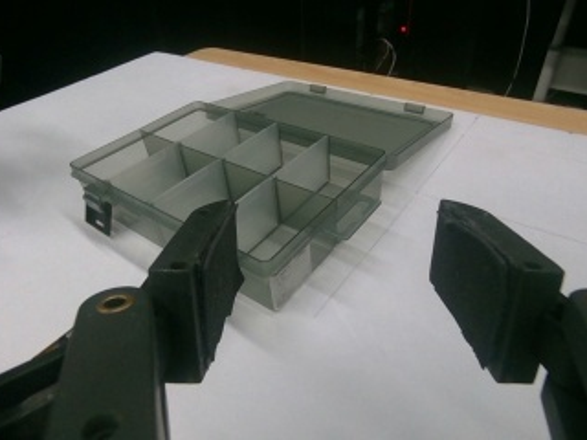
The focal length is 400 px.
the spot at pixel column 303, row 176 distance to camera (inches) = 11.4
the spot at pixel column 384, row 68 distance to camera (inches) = 75.1
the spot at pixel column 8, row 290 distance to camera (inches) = 10.2
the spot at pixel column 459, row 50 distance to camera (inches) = 60.1
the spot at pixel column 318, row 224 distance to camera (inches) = 8.7
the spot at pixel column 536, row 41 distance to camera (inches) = 55.1
